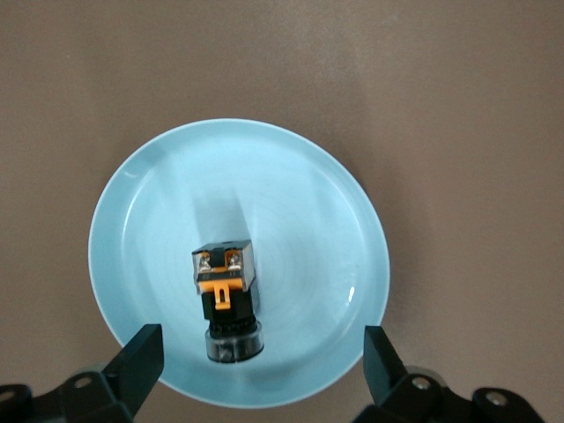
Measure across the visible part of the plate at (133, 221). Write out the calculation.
Real span: about 18.7 cm
Edge pixels: (125, 161), (354, 365)
Apparent span = sqrt((354 - 125)^2 + (365 - 161)^2) = 307 px
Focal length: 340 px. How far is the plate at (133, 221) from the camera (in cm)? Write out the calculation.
Depth = focal length * real span / apparent span = 340 * 18.7 / 307 = 20.7 cm
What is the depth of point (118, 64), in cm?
20.7
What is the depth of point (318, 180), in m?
0.20
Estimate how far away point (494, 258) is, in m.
0.21
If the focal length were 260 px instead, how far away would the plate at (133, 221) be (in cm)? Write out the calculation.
Depth = focal length * real span / apparent span = 260 * 18.7 / 307 = 15.8 cm
